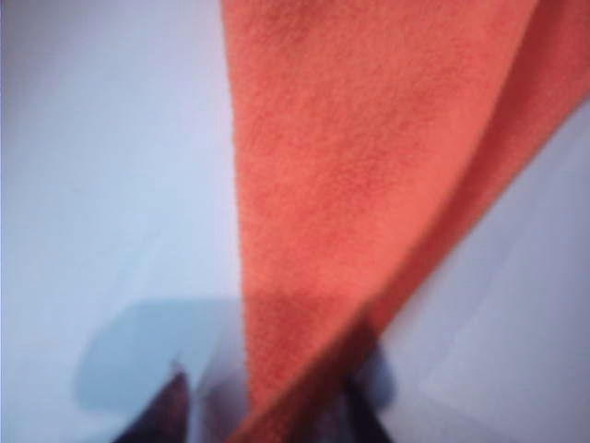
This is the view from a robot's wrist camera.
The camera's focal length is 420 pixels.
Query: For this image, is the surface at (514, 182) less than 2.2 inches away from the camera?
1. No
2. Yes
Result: 1
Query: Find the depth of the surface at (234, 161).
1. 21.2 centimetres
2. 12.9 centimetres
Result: 2
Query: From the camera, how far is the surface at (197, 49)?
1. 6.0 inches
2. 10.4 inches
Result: 1
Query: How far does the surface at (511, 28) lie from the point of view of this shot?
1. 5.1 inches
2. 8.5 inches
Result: 1
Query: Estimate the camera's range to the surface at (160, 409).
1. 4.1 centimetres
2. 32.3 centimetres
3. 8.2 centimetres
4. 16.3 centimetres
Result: 3
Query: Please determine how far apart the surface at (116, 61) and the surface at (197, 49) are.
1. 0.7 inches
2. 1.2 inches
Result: 2
